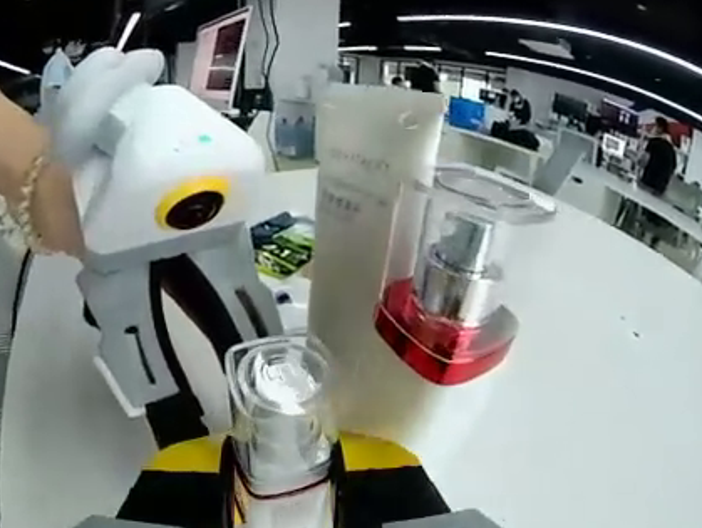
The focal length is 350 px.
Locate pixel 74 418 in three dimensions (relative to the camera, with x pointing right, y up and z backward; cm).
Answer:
(-17.8, -10.3, -16.5)

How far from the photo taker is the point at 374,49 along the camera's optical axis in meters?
4.875

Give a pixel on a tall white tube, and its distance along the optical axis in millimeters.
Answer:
(366, 196), 122 millimeters

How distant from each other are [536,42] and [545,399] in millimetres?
5928

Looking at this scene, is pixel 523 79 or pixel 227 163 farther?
pixel 523 79

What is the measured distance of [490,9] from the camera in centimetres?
369.3

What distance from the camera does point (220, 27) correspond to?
681mm

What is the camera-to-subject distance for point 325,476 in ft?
0.302

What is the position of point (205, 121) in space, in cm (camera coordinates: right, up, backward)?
(-4.8, 5.0, -10.7)

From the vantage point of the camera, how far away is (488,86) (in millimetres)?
4857

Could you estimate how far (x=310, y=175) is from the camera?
74.2cm

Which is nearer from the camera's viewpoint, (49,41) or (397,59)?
(49,41)

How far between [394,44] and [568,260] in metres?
5.584

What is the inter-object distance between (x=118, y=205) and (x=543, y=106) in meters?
5.794

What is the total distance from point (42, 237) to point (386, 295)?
0.600 ft

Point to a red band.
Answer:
[439, 352]

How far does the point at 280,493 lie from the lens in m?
0.085

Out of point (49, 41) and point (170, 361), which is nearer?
point (170, 361)

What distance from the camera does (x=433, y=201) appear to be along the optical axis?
0.095 metres
